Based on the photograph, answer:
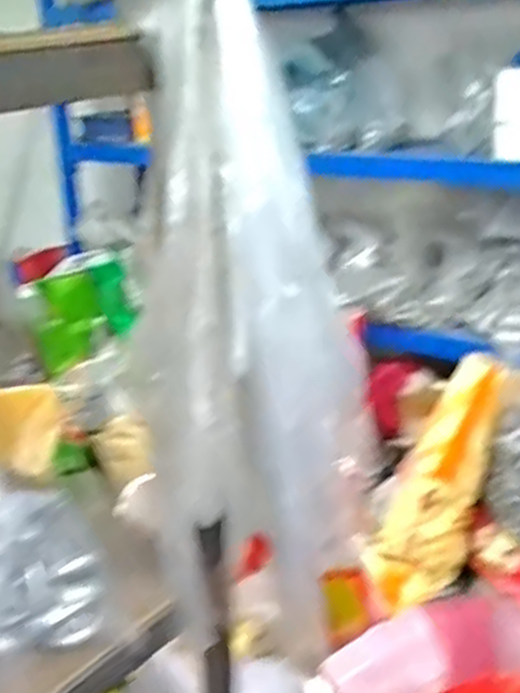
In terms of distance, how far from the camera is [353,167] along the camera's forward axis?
2.08m

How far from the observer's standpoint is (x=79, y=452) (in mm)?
2401

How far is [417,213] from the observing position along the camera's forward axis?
6.872 feet

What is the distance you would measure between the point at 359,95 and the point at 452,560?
1.21 metres

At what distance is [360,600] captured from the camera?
1.03 meters

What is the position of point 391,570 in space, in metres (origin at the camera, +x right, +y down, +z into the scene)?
(0.302, 0.516, 1.890)

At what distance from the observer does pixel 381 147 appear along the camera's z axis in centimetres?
204.3

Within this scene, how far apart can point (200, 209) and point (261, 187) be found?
39 millimetres

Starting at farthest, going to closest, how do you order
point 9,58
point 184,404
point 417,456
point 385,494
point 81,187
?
point 81,187 → point 385,494 → point 417,456 → point 184,404 → point 9,58

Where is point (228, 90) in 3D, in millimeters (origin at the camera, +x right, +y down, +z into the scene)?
(-17, -143, 438)

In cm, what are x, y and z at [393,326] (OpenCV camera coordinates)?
(35.0, -5.4, 211.6)

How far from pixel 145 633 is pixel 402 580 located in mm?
1454

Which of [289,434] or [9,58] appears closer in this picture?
[9,58]

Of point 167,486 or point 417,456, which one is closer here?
point 167,486

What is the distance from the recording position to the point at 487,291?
79.21 inches

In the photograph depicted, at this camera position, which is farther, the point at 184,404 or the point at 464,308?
the point at 464,308

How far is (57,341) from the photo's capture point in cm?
247.1

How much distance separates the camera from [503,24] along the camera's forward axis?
1864 mm

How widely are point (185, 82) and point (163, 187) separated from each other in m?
0.06

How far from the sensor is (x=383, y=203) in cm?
211.6

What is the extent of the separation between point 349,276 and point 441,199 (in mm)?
358

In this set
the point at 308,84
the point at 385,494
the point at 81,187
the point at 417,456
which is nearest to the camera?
the point at 417,456

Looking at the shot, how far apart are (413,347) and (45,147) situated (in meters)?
1.30
